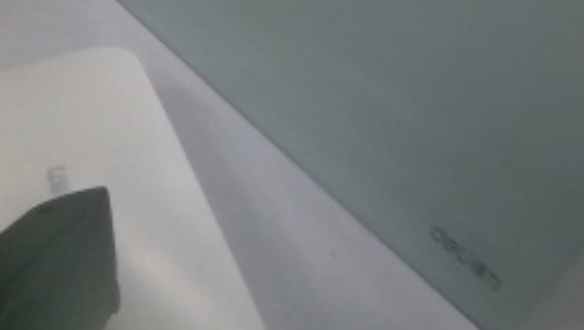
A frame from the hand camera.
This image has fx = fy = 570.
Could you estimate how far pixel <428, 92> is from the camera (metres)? 0.138 metres
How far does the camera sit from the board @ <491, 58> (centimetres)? 12.4 centimetres
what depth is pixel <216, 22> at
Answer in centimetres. 19.2 centimetres
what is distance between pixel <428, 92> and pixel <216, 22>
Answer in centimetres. 8.5 centimetres
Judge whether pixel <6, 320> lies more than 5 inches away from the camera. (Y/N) N
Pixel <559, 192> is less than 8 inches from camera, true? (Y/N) Y
